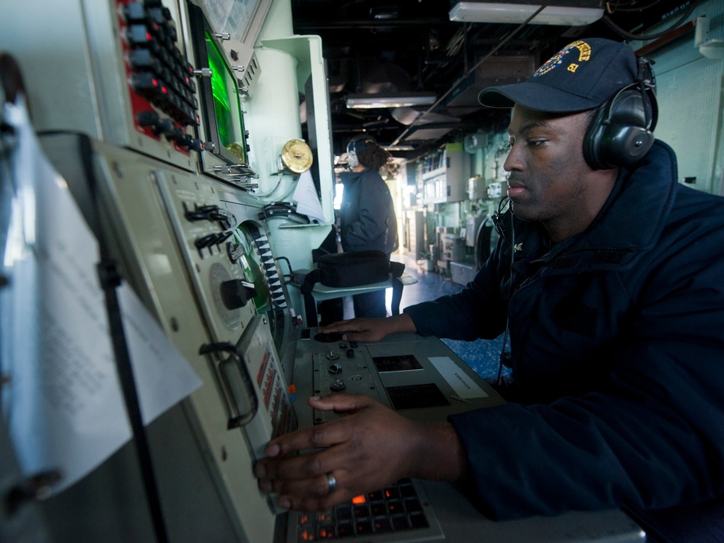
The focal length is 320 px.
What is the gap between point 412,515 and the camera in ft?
1.76

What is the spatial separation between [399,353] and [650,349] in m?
0.64

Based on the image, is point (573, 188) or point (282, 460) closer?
point (282, 460)

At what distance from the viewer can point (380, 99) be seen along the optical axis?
10.8ft

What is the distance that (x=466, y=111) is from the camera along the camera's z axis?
3827 mm

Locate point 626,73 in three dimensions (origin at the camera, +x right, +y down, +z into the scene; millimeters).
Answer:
(700, -528, 899)

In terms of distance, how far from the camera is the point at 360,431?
19.9 inches

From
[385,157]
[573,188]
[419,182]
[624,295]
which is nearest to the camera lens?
[624,295]

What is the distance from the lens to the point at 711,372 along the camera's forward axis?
1.85ft

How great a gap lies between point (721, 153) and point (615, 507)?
3093mm

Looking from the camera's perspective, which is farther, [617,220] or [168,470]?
[617,220]

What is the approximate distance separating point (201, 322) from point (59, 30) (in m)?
0.40

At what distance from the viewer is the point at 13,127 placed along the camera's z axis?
0.92ft

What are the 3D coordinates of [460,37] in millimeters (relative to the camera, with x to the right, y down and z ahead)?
(849, -2028, 2863)

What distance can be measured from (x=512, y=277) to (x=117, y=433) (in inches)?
43.2

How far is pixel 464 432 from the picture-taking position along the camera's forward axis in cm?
57

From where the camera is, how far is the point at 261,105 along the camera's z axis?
171cm

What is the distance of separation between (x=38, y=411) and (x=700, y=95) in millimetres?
3940

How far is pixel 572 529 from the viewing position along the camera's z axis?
1.73ft

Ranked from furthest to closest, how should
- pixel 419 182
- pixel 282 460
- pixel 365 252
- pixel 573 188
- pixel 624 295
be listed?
pixel 419 182, pixel 365 252, pixel 573 188, pixel 624 295, pixel 282 460

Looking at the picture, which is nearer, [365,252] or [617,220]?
[617,220]

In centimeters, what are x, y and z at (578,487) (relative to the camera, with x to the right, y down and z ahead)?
(34, 34, 53)

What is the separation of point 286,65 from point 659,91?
10.3ft
